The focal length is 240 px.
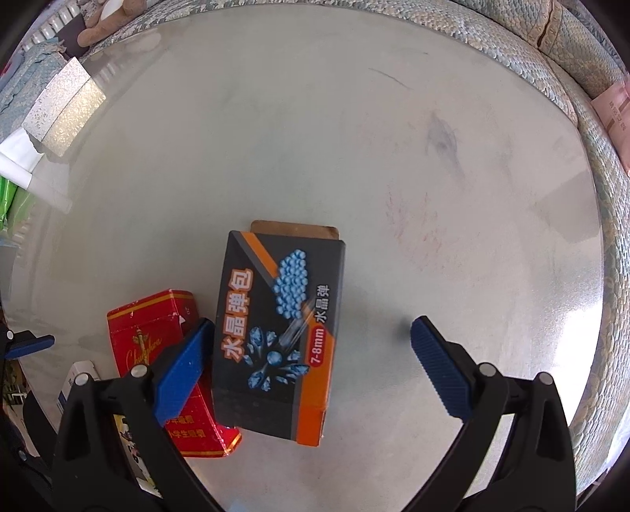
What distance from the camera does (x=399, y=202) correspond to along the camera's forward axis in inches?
5.30

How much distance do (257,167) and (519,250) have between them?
0.613 ft

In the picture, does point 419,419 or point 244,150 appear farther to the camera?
point 244,150

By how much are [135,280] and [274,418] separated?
0.406ft

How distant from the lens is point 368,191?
0.137 meters

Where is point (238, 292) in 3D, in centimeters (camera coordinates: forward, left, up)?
(9.7, 3.2, -1.6)

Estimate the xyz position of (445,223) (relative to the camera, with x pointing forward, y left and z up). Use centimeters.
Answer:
(13.1, -7.8, 1.8)

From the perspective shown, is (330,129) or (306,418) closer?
(306,418)

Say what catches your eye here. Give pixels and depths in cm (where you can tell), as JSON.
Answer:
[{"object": "silver box", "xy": [60, 104]}, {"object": "red cigarette pack", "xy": [145, 329], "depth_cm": 9.7}, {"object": "patterned sofa", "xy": [512, 51]}]

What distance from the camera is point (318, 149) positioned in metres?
0.145

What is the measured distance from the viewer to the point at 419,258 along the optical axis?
0.127 metres

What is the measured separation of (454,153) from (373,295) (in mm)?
119

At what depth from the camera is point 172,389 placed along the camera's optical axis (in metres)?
0.064

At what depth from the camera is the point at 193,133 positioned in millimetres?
154

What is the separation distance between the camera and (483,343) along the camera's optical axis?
0.370 ft

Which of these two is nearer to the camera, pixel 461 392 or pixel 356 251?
pixel 461 392

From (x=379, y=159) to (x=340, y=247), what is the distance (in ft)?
0.253

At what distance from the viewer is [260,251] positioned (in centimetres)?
10.1
